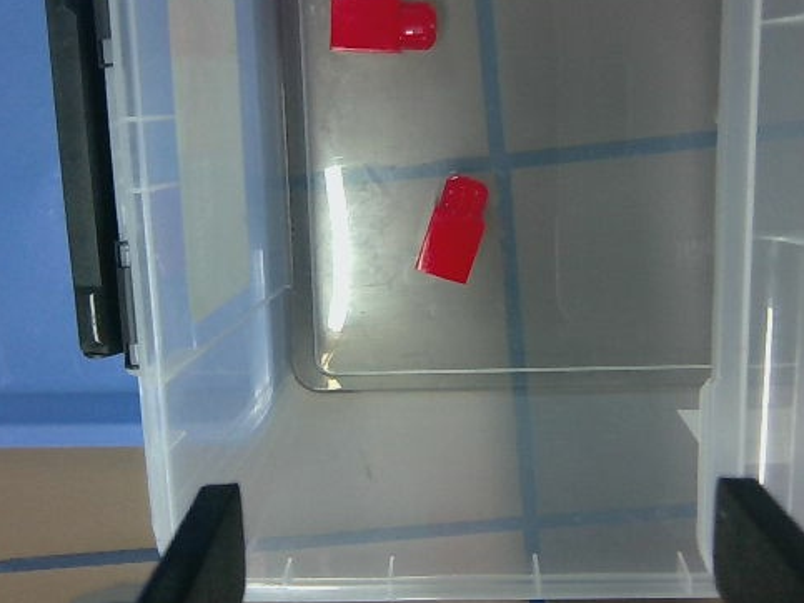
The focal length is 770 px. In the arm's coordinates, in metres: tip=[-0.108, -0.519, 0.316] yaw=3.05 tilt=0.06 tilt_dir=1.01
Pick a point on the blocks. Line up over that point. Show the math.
Blocks: at (455, 229)
Spot straight below the gripper: (448, 242)
Gap right in the picture ≈ 0.003 m
Gap up in the picture ≈ 0.007 m
Picture right, in the arm's axes = (cos(yaw), sin(yaw)) = (cos(3.05), sin(3.05)) = (-0.996, 0.091)
Picture up, in the arm's axes = (-sin(yaw), cos(yaw)) = (-0.091, -0.996)
Move = gap right · picture right + gap up · picture up = 0.003 · (-0.996, 0.091) + 0.007 · (-0.091, -0.996) = (-0.004, -0.007) m
Target = tip + move = (-0.108, -0.519) + (-0.004, -0.007) = (-0.112, -0.526) m
Length of the move = √((-0.004)² + (-0.007)²) = 0.008 m
Lined up before moving (within 0.02 m)? 0.008 < 0.02, so yes
